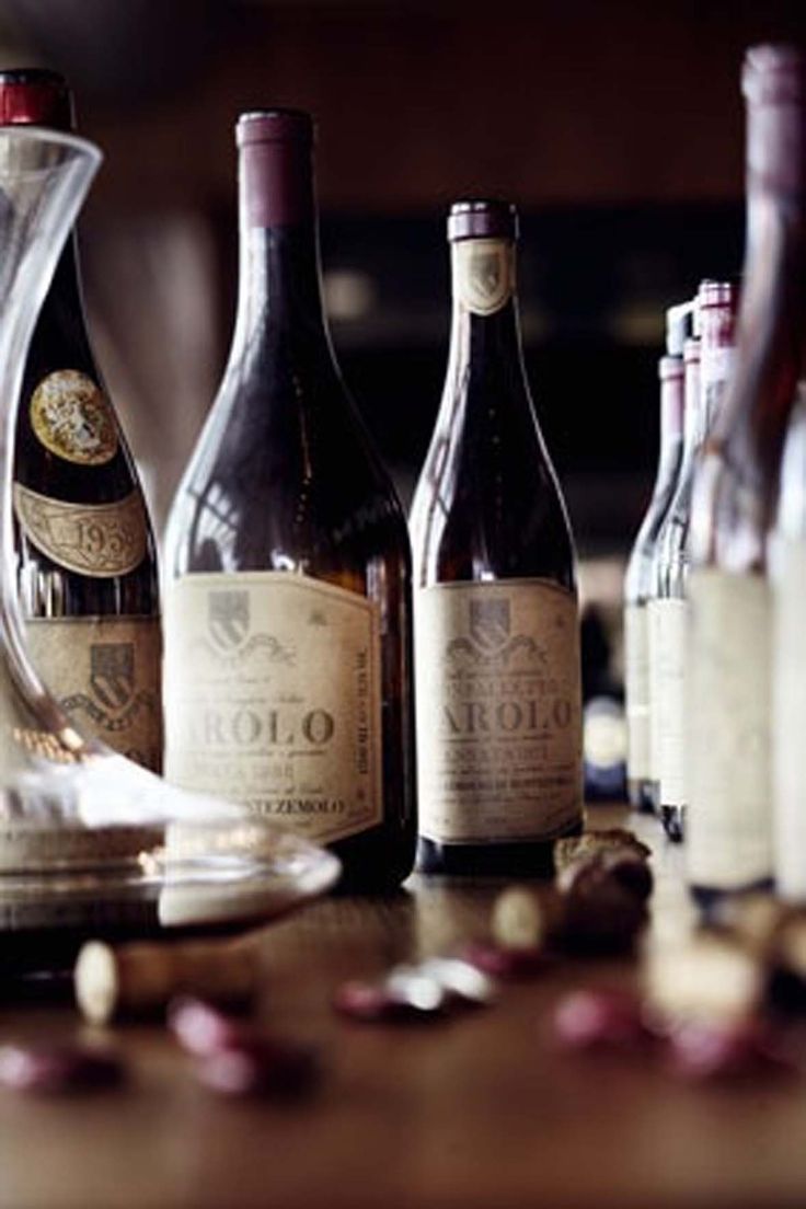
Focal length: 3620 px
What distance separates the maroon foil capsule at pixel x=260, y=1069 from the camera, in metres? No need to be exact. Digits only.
1.0

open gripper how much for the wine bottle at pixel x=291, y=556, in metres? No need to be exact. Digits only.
0.1

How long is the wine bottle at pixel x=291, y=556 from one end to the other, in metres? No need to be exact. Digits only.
0.3

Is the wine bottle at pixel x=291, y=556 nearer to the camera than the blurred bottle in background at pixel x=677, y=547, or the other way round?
wine bottle

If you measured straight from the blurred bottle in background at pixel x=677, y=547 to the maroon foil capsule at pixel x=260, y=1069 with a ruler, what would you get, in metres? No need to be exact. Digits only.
0.8

